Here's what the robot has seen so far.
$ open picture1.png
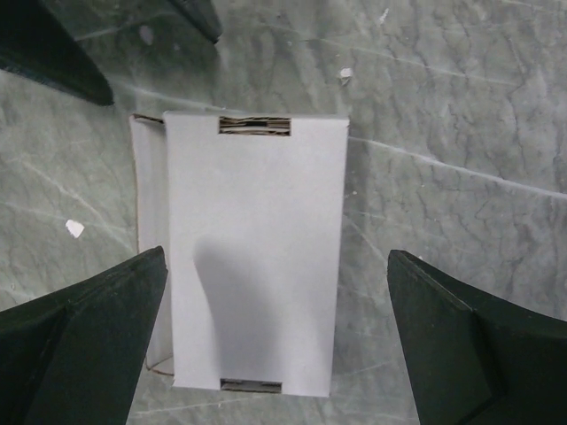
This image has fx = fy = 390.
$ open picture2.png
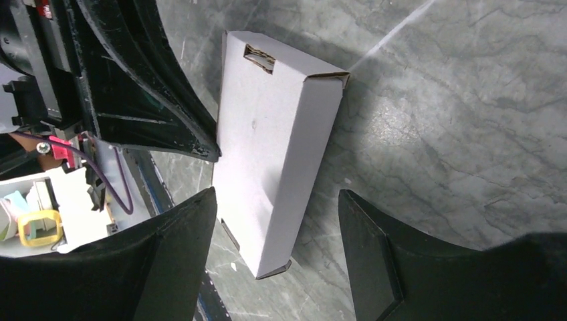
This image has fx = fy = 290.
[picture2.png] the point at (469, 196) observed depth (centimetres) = 11
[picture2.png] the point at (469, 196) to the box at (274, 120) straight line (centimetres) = 9
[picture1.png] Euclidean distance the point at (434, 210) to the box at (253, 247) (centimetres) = 9
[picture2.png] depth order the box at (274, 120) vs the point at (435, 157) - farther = box at (274, 120)
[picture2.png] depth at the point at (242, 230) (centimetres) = 19
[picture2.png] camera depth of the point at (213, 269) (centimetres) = 33
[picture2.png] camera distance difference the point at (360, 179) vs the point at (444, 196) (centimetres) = 3
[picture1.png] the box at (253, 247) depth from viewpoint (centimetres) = 17
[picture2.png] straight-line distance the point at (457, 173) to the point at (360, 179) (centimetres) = 5
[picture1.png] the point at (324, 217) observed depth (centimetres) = 16
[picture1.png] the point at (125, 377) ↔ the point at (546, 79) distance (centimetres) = 21
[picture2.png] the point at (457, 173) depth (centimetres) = 11
